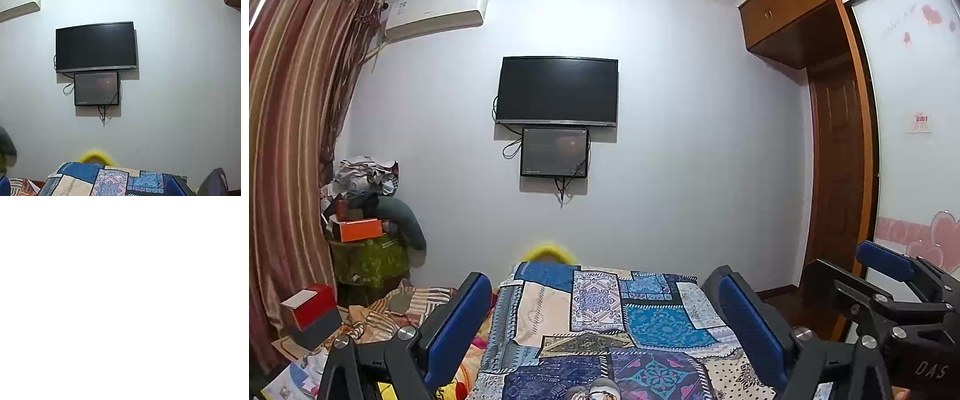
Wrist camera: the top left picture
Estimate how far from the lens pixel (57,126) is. In camera coordinates, pixel (57,126) has a depth of 168.9 cm.
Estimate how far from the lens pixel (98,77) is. In camera coordinates, pixel (98,77) has a depth of 160.6 cm.
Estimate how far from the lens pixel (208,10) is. In camera coordinates, pixel (208,10) has a depth of 164.7 cm.
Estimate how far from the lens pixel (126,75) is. In camera coordinates, pixel (126,75) has a depth of 166.6 cm.
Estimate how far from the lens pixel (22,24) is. In camera coordinates, pixel (22,24) has a depth of 175.0 cm.
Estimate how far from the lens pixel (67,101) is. In camera coordinates, pixel (67,101) has a depth of 169.2 cm.
